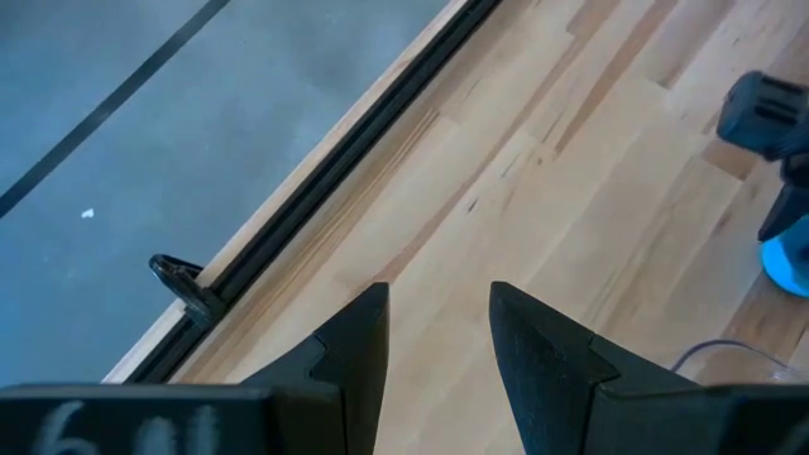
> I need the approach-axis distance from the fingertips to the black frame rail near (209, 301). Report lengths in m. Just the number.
0.192
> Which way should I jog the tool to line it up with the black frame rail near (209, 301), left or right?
left
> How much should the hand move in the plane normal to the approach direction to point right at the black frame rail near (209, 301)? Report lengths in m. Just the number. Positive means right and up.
(-0.170, -0.110)
